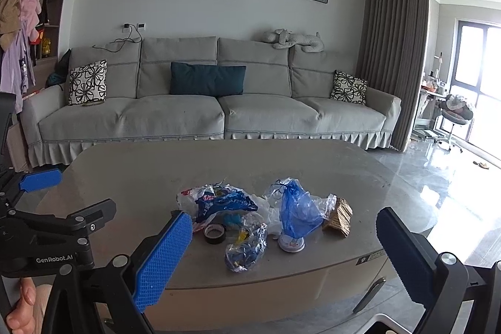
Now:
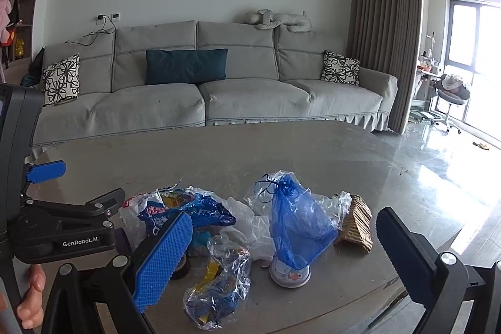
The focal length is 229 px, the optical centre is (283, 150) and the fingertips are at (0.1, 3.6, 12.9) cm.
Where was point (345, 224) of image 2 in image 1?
[331, 216]
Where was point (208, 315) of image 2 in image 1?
[240, 261]
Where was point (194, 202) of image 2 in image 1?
[232, 194]
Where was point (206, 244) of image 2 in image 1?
[238, 221]
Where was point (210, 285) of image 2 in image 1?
[242, 243]
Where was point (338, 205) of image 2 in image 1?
[325, 203]
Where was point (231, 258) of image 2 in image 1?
[256, 227]
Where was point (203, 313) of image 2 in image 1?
[237, 259]
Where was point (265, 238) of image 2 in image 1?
[276, 221]
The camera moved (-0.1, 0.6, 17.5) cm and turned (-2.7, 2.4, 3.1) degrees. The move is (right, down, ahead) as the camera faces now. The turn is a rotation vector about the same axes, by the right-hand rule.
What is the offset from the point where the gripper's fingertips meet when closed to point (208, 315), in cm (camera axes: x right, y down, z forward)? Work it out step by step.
In image 1: (240, 261)
Lens distortion: too large to triangulate
Estimated depth ≈ 17.6 cm
Right of the camera ≈ -7.7 cm
Down from the camera ≈ 16.7 cm
Offset = (right, down, depth) − fingertips = (-7.7, 16.7, 17.6) − (0.1, 3.6, 12.9) = (-7.8, 13.1, 4.7) cm
Between the fingers? no
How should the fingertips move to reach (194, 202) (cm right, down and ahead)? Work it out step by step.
In image 1: (232, 194)
Lens distortion: too large to triangulate
Estimated depth ≈ 28.7 cm
Right of the camera ≈ -12.1 cm
Down from the camera ≈ 7.0 cm
Offset = (right, down, depth) − fingertips = (-12.1, 7.0, 28.7) − (0.1, 3.6, 12.9) = (-12.2, 3.4, 15.8) cm
Between the fingers? no
